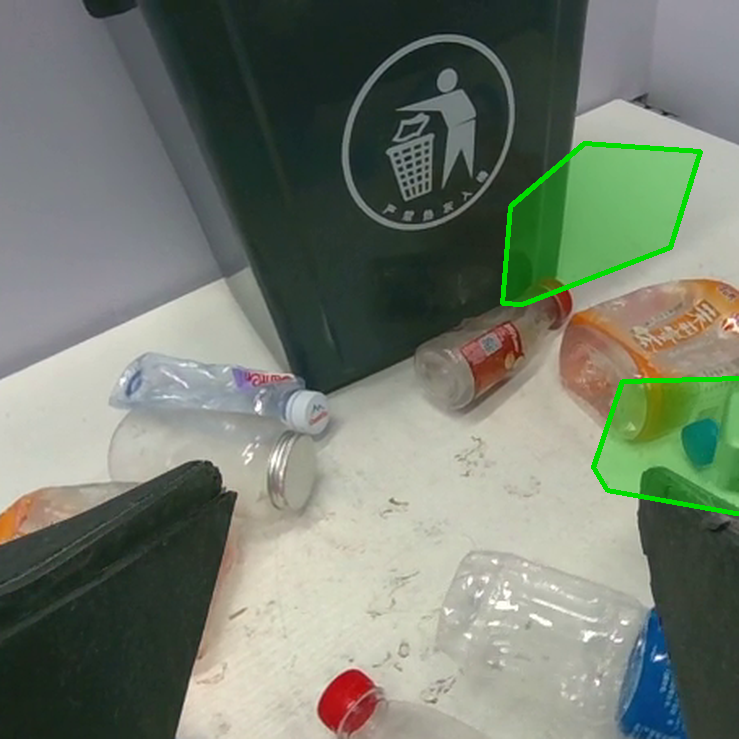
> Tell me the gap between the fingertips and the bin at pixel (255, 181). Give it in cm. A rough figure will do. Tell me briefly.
The distance separating the bin at pixel (255, 181) from the fingertips is 33 cm.
